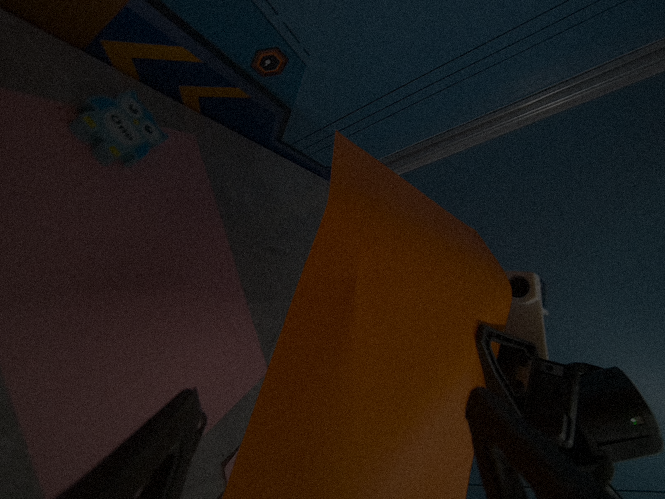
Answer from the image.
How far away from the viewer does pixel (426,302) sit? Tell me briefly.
The distance between the lens and pixel (426,302) is 189 mm.

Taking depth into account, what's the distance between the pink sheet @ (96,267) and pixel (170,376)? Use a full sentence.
The distance separating the pink sheet @ (96,267) and pixel (170,376) is roughly 107 mm.

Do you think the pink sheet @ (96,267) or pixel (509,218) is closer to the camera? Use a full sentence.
Of the pink sheet @ (96,267) and pixel (509,218), the one in front from the camera's view is the pink sheet @ (96,267).

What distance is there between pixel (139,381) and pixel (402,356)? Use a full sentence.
Measured point to point, pixel (139,381) and pixel (402,356) are 212 mm apart.

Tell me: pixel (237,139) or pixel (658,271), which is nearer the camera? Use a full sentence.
In the depth comparison of pixel (237,139) and pixel (658,271), the closer one is pixel (237,139).

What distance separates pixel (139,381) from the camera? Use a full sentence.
Seen from the camera, pixel (139,381) lies at a depth of 232 mm.

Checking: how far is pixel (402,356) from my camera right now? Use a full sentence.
As far as I can tell, pixel (402,356) is 177 mm from the camera.

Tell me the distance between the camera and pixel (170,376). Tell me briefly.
Measured from the camera, pixel (170,376) is 255 mm away.

